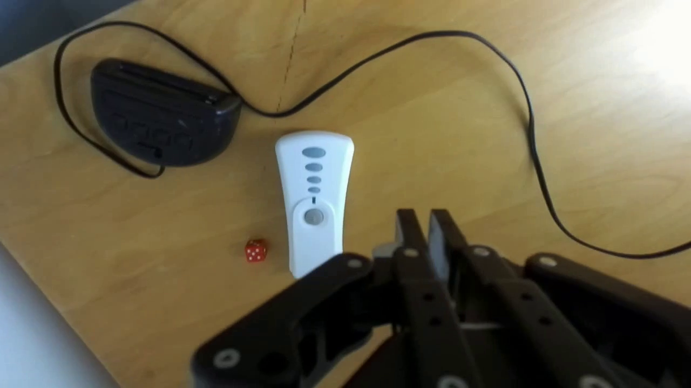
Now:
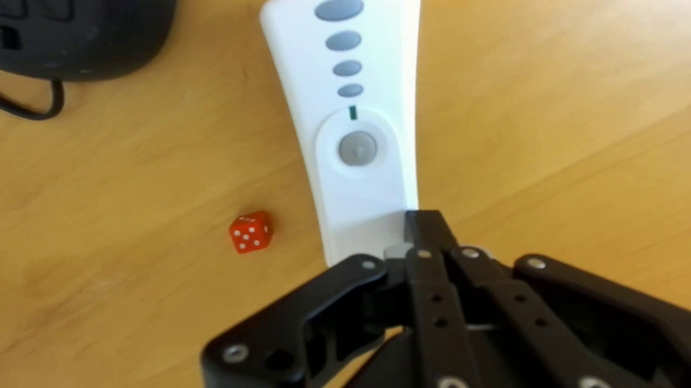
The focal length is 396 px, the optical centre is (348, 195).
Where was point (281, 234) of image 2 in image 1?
[272, 253]
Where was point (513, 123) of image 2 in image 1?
hidden
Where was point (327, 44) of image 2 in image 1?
[306, 167]
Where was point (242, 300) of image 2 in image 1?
[242, 286]
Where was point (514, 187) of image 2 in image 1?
hidden
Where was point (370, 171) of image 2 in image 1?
[318, 228]
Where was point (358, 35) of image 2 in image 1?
[321, 166]
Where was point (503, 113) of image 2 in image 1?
[397, 204]
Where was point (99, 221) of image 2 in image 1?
[167, 234]
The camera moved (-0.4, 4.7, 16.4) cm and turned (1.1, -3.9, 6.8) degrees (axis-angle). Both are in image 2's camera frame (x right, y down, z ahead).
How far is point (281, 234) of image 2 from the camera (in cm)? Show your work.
Match in image 1: (272, 253)
Lens distortion: small
With the camera's turn undone = (272, 253) rotated by (-1.1, 3.9, -6.8) degrees = (307, 267)
Disparity in y = 267 − 234 = 33 px
Pixels from centre = 267 − 195 = 72 px
Depth = (focal length × move down − pixels from centre × move ahead) ÷ disparity = (396 × 4.7 − 72 × 16.4) ÷ 33 = (1861.2 − 1180.8) ÷ 33 = 680.4 ÷ 33 = 20.6 cm
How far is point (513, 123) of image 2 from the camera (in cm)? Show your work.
Match in image 1: hidden, so can't triangulate
Depth by eye ≈ 18.9 cm
